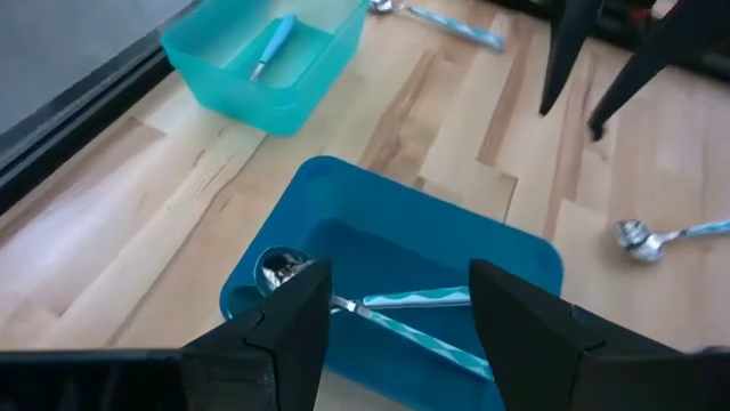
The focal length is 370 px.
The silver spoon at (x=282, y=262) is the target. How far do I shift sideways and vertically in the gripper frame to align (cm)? 6.0 to the left and 4.7 down
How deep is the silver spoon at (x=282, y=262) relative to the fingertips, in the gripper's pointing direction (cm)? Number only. 9.5
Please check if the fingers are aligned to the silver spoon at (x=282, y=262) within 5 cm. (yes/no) no
